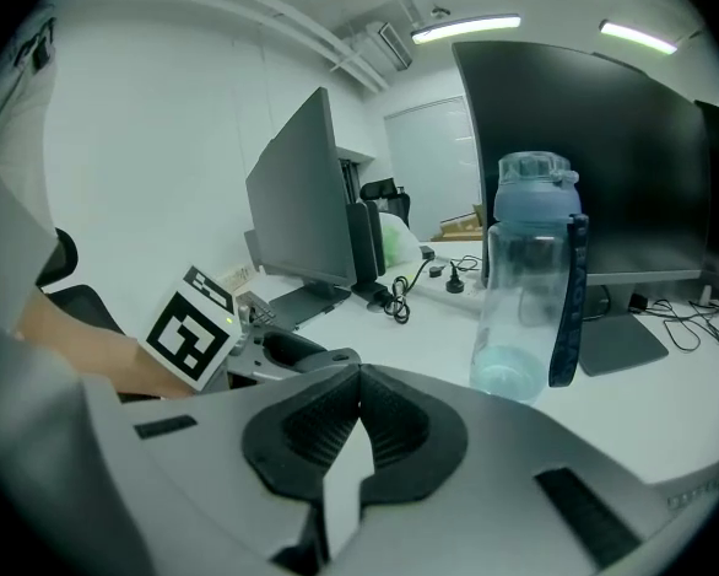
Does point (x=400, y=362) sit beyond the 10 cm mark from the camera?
yes
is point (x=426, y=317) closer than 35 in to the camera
yes
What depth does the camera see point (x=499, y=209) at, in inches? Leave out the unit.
4.7
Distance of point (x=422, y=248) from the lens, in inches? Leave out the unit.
29.9
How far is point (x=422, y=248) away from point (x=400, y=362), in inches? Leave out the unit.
23.5
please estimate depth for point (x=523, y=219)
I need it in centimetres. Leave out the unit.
9.9
